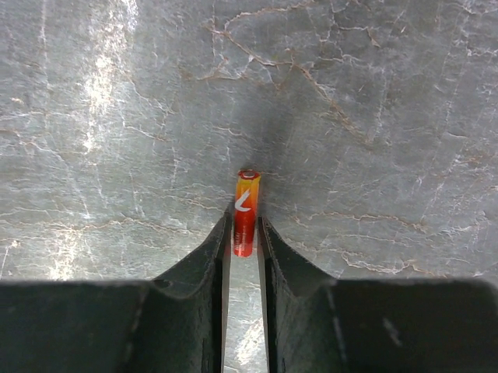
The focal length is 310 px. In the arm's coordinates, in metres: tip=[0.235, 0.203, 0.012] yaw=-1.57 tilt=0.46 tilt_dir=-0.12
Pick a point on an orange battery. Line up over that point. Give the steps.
Orange battery: at (247, 183)
Going straight down, the gripper lands at: (243, 224)
Gap right in the image ≈ 0.002 m
Gap up in the image ≈ 0.024 m
Image right, in the arm's axes = (cos(yaw), sin(yaw)) = (cos(-1.57), sin(-1.57)) = (0.001, -1.000)
Image up, in the arm's axes = (-sin(yaw), cos(yaw)) = (1.000, 0.001)
Move = gap right · image right + gap up · image up = 0.002 · (0.001, -1.000) + 0.024 · (1.000, 0.001) = (0.024, -0.002) m
Target = tip + move = (0.235, 0.203) + (0.024, -0.002) = (0.259, 0.201) m
Distance to move = √(0.024² + (-0.002)²) = 0.024 m
Lined up before moving (within 0.02 m)? 0.024 ≥ 0.02, so no
